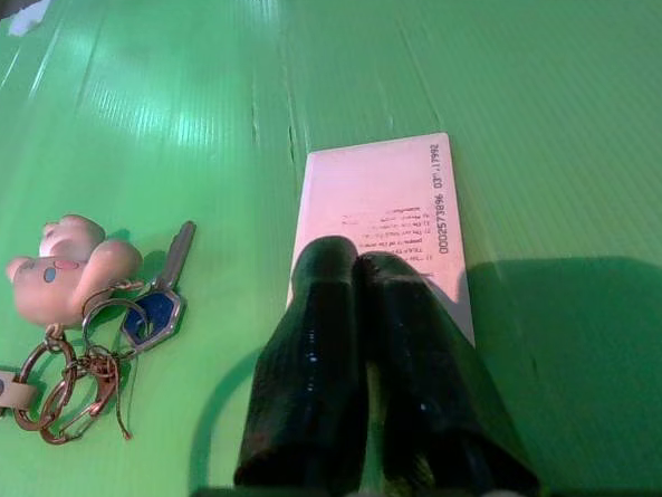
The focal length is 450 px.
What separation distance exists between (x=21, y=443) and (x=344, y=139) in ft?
0.474

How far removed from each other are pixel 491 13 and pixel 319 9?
8.2 centimetres

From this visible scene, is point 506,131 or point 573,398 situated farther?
point 506,131

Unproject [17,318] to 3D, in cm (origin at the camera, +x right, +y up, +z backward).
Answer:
(-11.8, -2.6, -16.4)

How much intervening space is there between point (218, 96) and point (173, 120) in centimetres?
2.3

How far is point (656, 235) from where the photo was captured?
0.114 metres

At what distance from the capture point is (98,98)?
0.235 m

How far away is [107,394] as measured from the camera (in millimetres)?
132

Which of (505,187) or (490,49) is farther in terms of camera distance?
(490,49)

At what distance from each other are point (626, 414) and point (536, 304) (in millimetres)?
30

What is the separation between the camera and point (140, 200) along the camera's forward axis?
0.179m

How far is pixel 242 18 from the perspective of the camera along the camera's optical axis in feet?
0.762

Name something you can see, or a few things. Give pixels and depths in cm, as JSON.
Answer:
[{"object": "white card", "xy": [387, 214], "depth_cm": 13.5}, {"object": "blue-headed key", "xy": [157, 309], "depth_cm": 14.1}]

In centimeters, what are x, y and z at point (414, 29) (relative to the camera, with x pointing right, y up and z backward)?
(3.4, 9.1, -18.4)

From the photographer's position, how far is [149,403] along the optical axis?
13.0cm

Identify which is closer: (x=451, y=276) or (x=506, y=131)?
(x=451, y=276)

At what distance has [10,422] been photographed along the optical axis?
0.462ft

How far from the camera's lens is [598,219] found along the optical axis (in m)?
0.120
